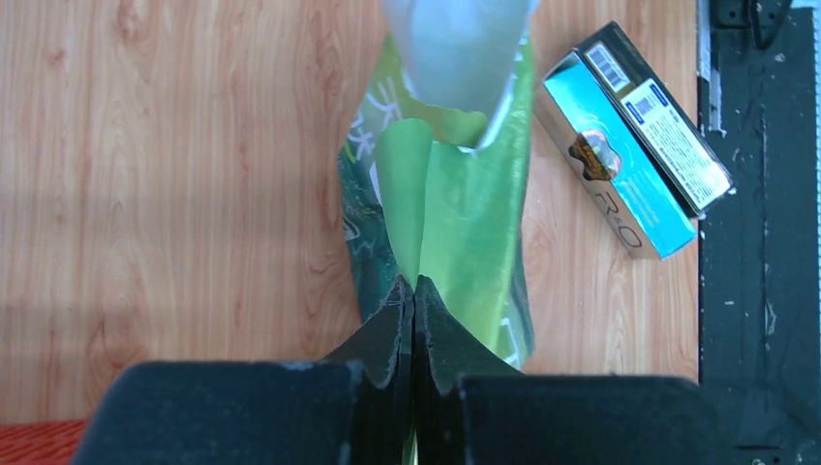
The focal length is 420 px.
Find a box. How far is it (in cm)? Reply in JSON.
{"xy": [653, 176], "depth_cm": 36.0}
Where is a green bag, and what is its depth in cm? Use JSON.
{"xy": [414, 232], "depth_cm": 13.8}
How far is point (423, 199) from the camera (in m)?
0.144
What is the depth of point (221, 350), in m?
0.383
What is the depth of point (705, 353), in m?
0.405
